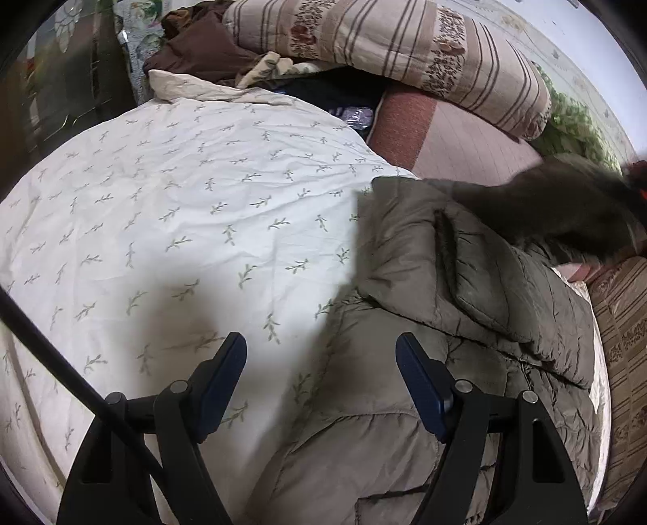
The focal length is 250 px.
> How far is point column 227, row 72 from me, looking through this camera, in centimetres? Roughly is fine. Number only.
36
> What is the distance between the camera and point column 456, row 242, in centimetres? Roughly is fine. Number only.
20
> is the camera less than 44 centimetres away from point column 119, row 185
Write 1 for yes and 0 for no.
1
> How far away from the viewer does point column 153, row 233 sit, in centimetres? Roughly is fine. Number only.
21
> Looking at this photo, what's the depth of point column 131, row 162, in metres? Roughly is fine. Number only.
0.26
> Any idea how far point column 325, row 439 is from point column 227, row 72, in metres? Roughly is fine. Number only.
0.59
